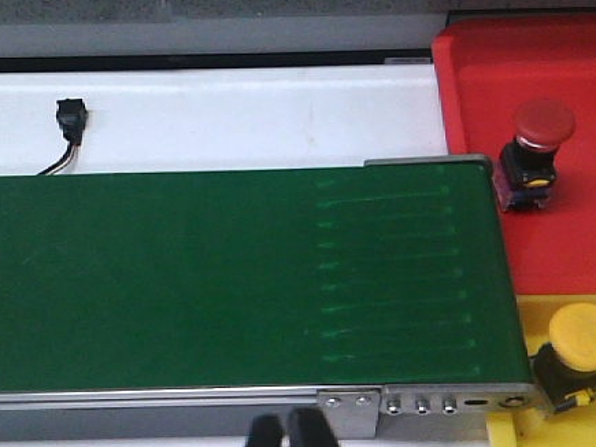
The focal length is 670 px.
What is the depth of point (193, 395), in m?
0.350
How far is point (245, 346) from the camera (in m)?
0.360
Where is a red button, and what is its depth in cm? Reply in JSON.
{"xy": [543, 119], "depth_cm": 42.2}
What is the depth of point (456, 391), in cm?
34.0
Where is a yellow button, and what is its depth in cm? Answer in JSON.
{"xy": [585, 332], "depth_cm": 34.5}
